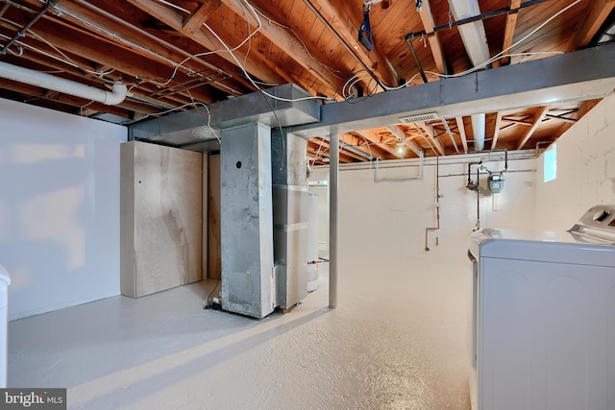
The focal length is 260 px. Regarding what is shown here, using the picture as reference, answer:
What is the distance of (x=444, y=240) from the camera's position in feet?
17.5

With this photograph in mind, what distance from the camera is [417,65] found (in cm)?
221

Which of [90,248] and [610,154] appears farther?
[90,248]

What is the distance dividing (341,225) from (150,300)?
4295 mm

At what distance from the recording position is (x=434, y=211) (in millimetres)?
5422

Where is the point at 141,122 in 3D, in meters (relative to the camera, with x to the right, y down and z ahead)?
(-2.14, -1.07, 3.40)

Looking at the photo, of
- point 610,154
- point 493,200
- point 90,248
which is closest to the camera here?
point 610,154

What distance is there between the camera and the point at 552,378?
3.61 ft

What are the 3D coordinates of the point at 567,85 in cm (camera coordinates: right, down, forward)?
(177, -81, 179)

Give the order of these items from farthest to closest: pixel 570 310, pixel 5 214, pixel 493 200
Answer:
pixel 493 200, pixel 5 214, pixel 570 310

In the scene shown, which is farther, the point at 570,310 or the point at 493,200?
the point at 493,200

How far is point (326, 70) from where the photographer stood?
2.37 meters

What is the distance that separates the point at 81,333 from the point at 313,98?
3047 mm

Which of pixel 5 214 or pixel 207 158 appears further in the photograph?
pixel 207 158

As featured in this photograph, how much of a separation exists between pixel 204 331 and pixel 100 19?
2.50 m

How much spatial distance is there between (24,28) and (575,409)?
352cm

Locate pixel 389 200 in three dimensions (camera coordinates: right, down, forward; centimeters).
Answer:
(183, -11, 587)

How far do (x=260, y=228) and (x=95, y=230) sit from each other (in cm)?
215

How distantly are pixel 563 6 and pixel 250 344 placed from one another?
324 cm

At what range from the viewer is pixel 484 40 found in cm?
175

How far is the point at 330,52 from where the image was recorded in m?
2.21

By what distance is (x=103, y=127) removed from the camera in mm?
3279

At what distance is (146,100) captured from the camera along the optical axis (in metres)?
2.74
